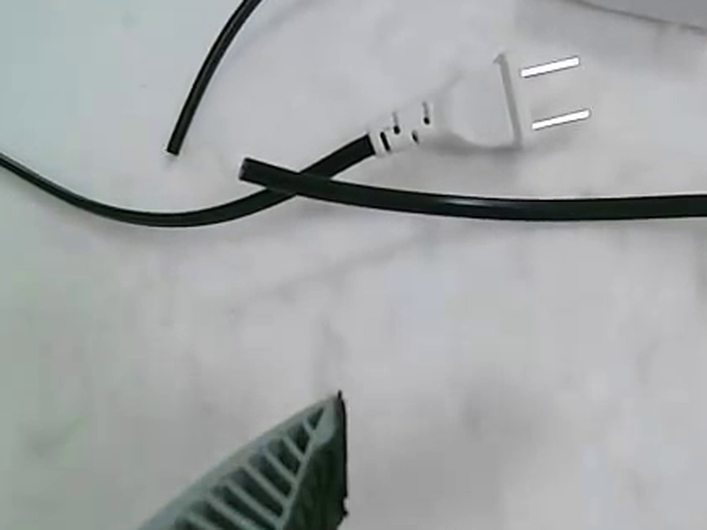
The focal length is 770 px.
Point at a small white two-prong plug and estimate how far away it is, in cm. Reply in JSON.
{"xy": [482, 110], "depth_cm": 16.6}
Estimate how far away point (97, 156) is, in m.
0.193
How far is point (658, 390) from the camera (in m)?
0.156
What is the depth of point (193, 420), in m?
0.171
